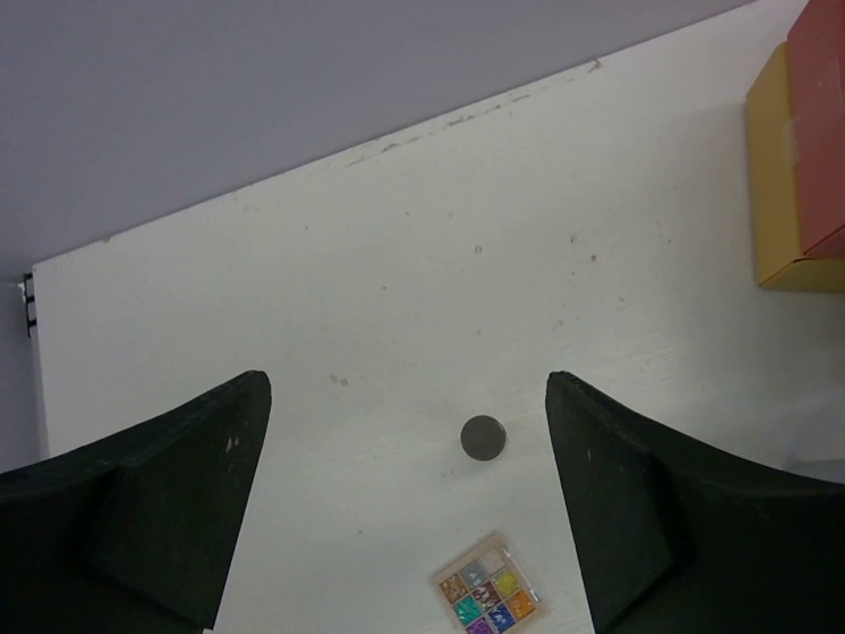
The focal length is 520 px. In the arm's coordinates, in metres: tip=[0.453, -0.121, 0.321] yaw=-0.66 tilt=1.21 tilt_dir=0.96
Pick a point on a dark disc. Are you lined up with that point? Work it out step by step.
Dark disc: at (482, 435)
Where the gripper would land if lowered straight down: (461, 443)
Error right in the picture ≈ 0.014 m
Error up in the picture ≈ 0.005 m
Picture right, in the arm's axes = (cos(yaw), sin(yaw)) = (cos(-0.66), sin(-0.66)) = (0.790, -0.613)
Picture up, in the arm's axes = (-sin(yaw), cos(yaw)) = (0.613, 0.790)
Move = error right · picture right + error up · picture up = 0.014 · (0.790, -0.613) + 0.005 · (0.613, 0.790) = (0.014, -0.005) m
New position = tip + move = (0.453, -0.121) + (0.014, -0.005) = (0.467, -0.126) m
Length of the move = √(0.014² + (-0.005)²) = 0.015 m
Lined up (within 0.02 m)? 0.015 < 0.02, so yes
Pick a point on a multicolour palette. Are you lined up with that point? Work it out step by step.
Multicolour palette: at (485, 591)
Where the gripper would land if lowered straight down: (461, 443)
Error right in the picture ≈ 0.007 m
Error up in the picture ≈ -0.108 m
Picture right, in the arm's axes = (cos(yaw), sin(yaw)) = (cos(-0.66), sin(-0.66)) = (0.790, -0.613)
Picture up, in the arm's axes = (-sin(yaw), cos(yaw)) = (0.613, 0.790)
Move = error right · picture right + error up · picture up = 0.007 · (0.790, -0.613) + (-0.108) · (0.613, 0.790) = (-0.061, -0.090) m
New position = tip + move = (0.453, -0.121) + (-0.061, -0.090) = (0.392, -0.211) m
Length of the move = √((-0.061)² + (-0.090)²) = 0.109 m
Lined up (within 0.02 m)? 0.109 ≥ 0.02, so no
